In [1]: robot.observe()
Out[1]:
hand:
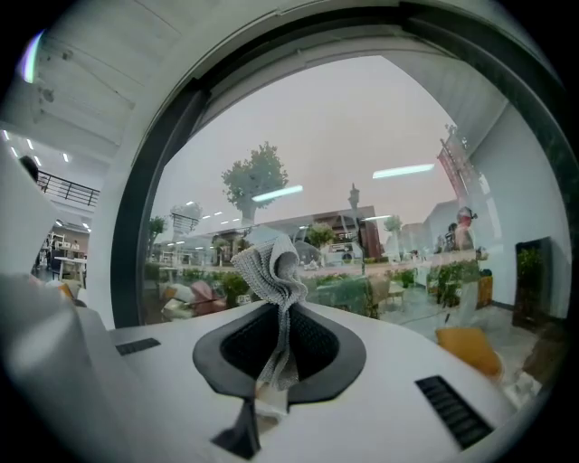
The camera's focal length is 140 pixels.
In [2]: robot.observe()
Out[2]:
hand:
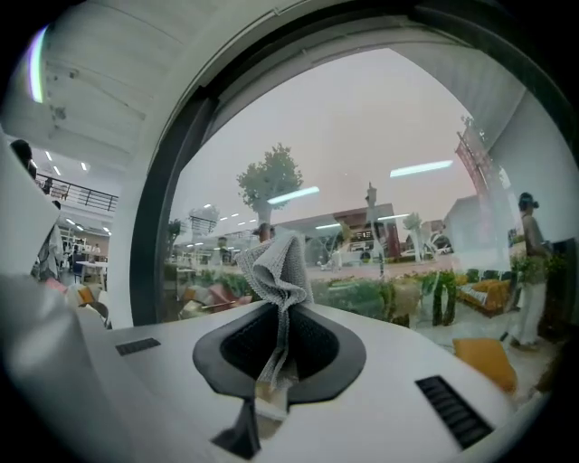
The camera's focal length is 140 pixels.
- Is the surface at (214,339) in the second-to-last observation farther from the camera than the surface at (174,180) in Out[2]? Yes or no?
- No.
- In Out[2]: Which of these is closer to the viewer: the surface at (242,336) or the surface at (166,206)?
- The surface at (242,336).
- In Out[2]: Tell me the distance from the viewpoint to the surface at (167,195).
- Approx. 562 millimetres.
